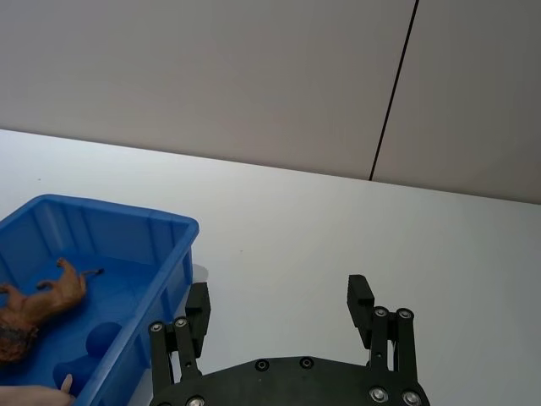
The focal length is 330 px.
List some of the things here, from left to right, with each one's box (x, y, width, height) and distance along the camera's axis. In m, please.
- blue plastic bin: [0, 195, 199, 211]; 0.359 m
- beige animal figurine: [0, 258, 103, 107]; 0.272 m
- blue rounded object: [52, 355, 49, 42]; 0.251 m
- blue rounded object: [86, 322, 36, 36]; 0.273 m

